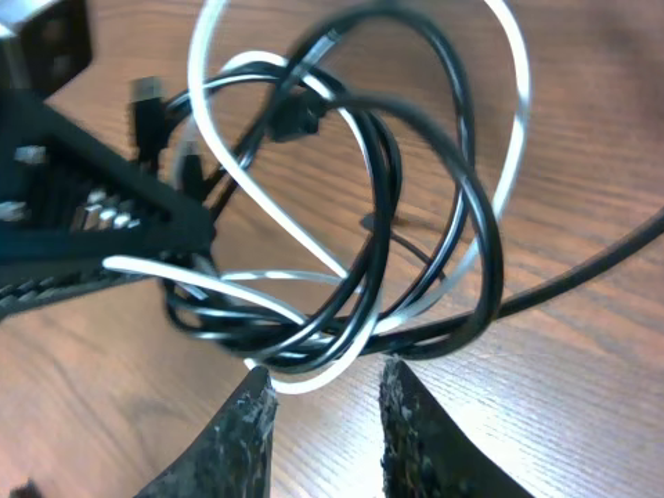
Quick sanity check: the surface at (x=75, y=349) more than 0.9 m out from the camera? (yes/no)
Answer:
No
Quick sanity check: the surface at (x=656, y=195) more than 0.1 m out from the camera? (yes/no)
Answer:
Yes
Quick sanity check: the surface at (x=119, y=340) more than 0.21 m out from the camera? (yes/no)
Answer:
Yes
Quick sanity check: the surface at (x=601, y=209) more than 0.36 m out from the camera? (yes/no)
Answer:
No
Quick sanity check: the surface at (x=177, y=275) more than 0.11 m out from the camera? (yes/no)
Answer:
Yes
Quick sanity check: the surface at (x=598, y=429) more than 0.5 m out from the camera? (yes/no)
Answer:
No
